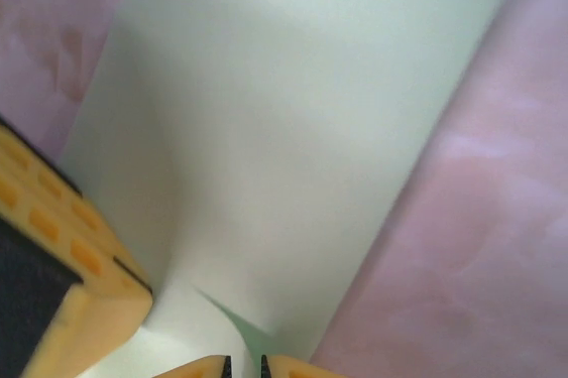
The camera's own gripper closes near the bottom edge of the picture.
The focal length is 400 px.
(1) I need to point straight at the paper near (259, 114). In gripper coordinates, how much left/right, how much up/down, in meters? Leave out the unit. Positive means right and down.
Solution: (0.003, -0.053)
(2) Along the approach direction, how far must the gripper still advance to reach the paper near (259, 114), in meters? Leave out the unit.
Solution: 0.040
